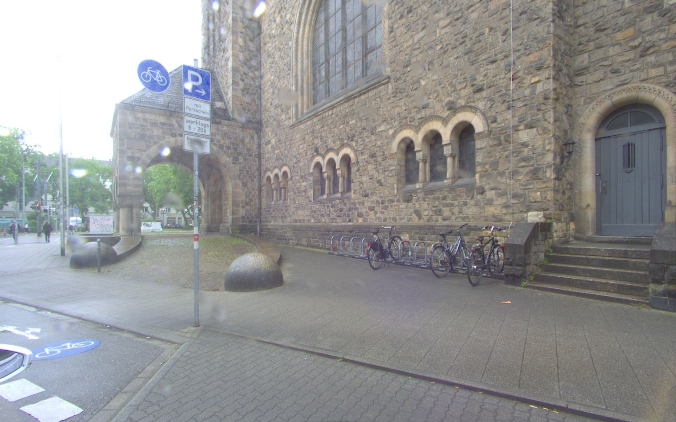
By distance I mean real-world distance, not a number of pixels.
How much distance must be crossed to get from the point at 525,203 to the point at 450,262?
82.4 inches

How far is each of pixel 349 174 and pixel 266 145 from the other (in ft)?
25.5

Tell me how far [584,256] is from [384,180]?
6.22m

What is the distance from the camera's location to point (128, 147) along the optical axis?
16698 mm

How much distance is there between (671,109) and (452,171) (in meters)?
4.46

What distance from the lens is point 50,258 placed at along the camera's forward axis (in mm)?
12963

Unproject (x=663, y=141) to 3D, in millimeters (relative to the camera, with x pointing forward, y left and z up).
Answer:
(6917, -6514, 1456)

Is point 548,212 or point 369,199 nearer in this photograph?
point 548,212

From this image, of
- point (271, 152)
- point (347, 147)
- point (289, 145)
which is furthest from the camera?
point (271, 152)

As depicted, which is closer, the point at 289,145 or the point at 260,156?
the point at 289,145

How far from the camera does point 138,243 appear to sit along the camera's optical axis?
14085 mm

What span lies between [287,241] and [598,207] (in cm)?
1282

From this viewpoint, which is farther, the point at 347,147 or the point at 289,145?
the point at 289,145

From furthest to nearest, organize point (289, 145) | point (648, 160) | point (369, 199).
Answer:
point (289, 145) > point (369, 199) > point (648, 160)

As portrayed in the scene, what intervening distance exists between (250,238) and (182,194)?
176 ft

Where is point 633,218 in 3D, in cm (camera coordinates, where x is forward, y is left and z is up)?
(731, -623, -3)

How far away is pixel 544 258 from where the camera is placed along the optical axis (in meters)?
7.08

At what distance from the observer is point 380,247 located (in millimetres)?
9492

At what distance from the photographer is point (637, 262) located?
5.92 meters

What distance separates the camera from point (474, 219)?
29.3 feet

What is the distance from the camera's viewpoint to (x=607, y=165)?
7.70m

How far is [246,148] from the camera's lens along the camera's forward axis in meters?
20.1

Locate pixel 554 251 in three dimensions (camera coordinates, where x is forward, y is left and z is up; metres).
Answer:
(7.19, -4.49, -0.68)
